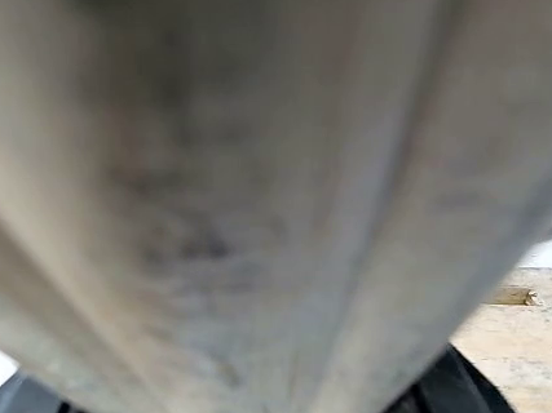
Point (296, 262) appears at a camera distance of 0.041 m.
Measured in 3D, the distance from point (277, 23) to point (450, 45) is 0.014 m.
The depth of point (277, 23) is 0.031 m.
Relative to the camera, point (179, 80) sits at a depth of 0.032 m.
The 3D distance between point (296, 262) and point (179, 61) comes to 0.022 m.
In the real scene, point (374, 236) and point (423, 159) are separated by 0.009 m, point to point.
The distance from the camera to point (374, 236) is 0.040 m.
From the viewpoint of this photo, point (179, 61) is 0.031 m away.
